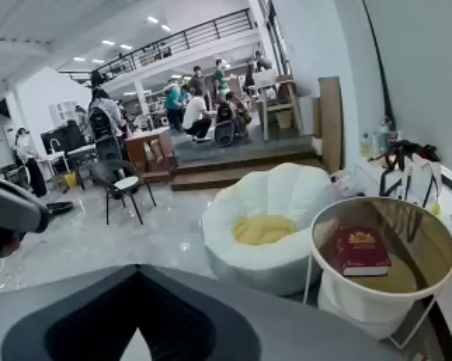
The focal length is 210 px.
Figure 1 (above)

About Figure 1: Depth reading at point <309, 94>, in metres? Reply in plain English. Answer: The distance from the camera to point <309, 94> is 3.01 m.
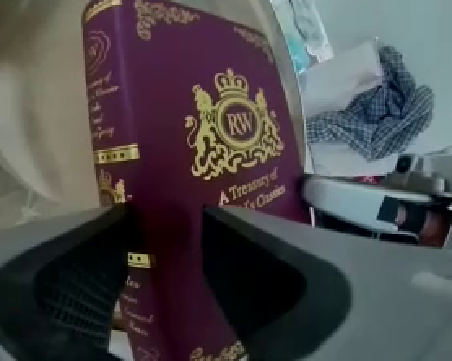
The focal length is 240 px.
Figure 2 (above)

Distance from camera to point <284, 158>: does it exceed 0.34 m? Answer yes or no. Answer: no
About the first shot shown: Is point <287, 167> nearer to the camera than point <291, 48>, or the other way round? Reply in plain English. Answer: Comparing point <291, 48> and point <287, 167>, the smaller distance from the camera belongs to point <287, 167>.
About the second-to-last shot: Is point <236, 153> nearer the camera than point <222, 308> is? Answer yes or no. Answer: no
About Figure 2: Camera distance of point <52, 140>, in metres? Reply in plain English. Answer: The camera's distance to point <52, 140> comes out to 0.33 m.
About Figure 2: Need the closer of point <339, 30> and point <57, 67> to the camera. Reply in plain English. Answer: Comparing point <339, 30> and point <57, 67>, the smaller distance from the camera belongs to point <57, 67>.
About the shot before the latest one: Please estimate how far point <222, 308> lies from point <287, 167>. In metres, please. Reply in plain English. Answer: Between point <222, 308> and point <287, 167>, the distance is 1.64 m.
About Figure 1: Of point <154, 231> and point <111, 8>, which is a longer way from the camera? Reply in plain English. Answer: Of point <154, 231> and point <111, 8>, the more distant from the viewpoint is point <111, 8>.
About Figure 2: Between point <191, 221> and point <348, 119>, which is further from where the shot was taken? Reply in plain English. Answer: Between point <348, 119> and point <191, 221>, the greater distance from the camera belongs to point <348, 119>.
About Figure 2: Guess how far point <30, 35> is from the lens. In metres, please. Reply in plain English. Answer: In camera coordinates, point <30, 35> has a depth of 0.27 m.
